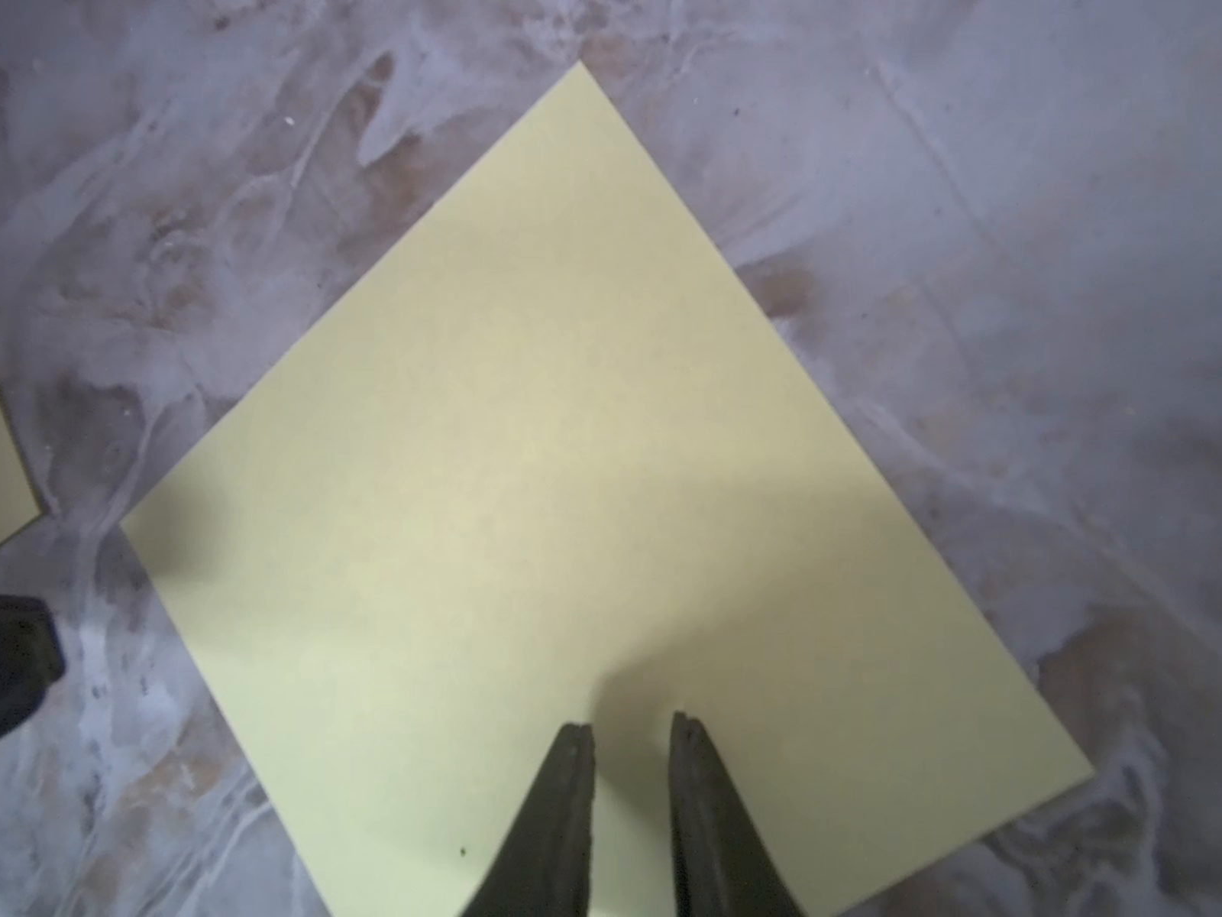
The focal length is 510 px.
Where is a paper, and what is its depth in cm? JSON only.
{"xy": [538, 504], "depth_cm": 10.1}
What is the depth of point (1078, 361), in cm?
8.2
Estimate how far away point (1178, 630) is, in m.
0.08
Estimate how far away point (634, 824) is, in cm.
9.9
